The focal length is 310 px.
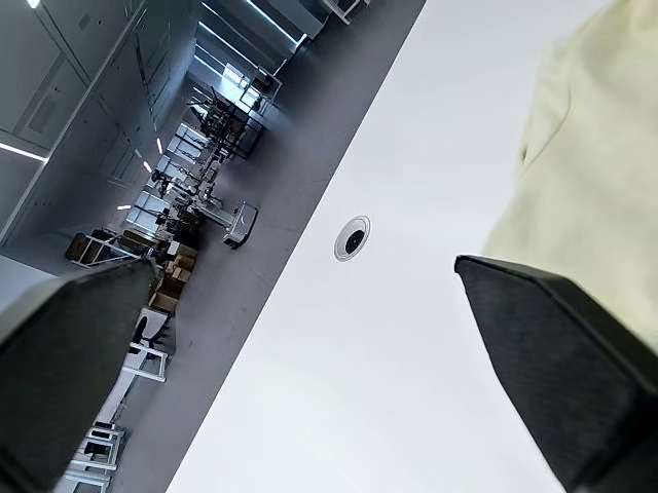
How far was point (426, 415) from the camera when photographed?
0.665 ft

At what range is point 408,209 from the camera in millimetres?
322

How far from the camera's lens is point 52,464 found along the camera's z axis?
57 mm

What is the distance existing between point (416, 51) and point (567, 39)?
0.296m

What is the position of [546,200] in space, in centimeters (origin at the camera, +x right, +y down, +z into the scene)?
(14.3, -3.7, 20.1)

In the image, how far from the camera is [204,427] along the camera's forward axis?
0.466 meters

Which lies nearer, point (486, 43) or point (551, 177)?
point (551, 177)

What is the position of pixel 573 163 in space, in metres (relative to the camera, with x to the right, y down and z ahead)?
(0.158, -0.060, 0.198)

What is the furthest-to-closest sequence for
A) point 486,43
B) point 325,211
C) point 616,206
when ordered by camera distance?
point 325,211
point 486,43
point 616,206

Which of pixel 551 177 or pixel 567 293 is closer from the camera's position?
pixel 567 293

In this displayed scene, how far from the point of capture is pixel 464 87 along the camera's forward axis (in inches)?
13.69

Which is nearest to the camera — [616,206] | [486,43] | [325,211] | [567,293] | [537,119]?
[567,293]

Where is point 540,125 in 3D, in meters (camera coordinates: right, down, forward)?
(0.163, -0.099, 0.235)

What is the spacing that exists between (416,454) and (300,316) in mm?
220

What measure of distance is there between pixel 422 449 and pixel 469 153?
0.814 feet

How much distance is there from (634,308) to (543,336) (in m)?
0.126

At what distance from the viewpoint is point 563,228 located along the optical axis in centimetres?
18.3

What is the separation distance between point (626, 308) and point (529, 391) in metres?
0.122

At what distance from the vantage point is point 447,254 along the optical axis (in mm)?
251

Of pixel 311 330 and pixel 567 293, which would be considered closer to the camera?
pixel 567 293

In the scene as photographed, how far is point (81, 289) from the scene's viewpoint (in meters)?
0.066

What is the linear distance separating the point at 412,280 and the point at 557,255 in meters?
0.108

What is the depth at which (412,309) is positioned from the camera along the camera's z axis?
25.2 cm
